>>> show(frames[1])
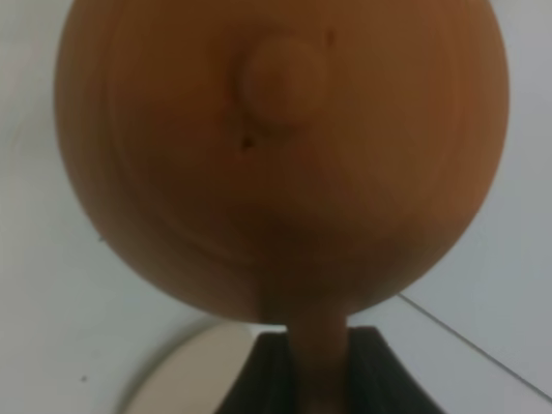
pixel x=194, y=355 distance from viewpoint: 0.362 meters
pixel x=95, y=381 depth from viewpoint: 0.312 meters
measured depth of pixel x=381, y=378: 0.095 meters
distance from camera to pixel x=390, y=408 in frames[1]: 0.086 meters
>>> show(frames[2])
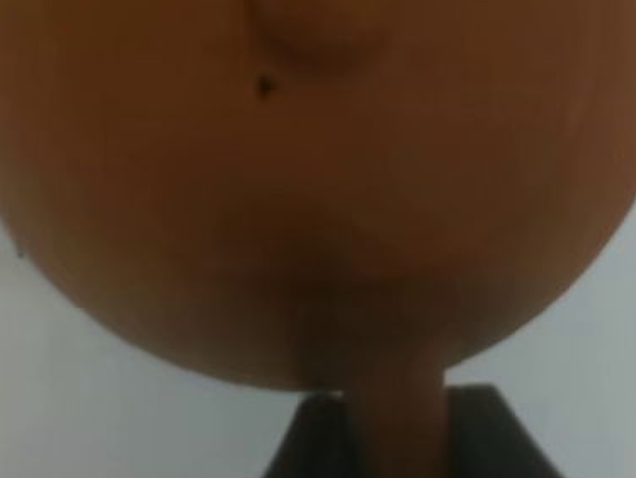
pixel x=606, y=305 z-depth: 0.403 meters
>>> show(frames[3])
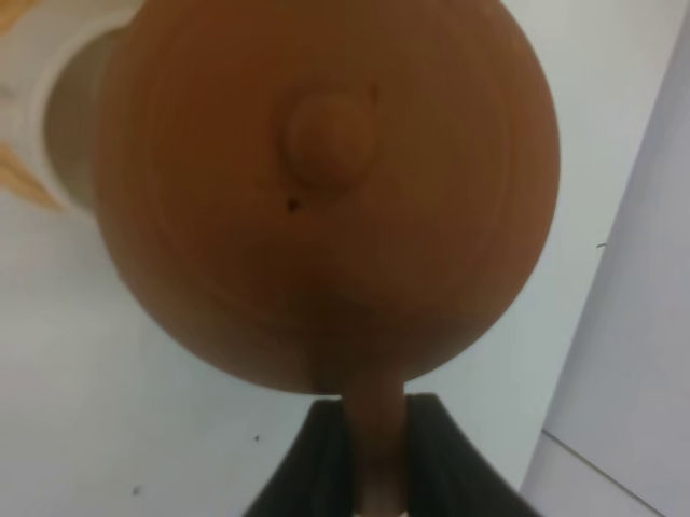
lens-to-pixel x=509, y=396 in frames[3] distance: 0.468 meters
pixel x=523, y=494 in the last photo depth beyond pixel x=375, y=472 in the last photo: 0.489 meters
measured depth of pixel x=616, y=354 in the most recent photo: 0.499 meters
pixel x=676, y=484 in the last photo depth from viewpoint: 0.478 meters
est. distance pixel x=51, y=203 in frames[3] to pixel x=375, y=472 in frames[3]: 0.134 meters
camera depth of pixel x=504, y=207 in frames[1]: 0.481 meters
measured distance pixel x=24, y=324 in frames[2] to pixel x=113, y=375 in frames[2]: 0.031 meters
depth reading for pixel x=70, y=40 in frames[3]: 0.146 meters
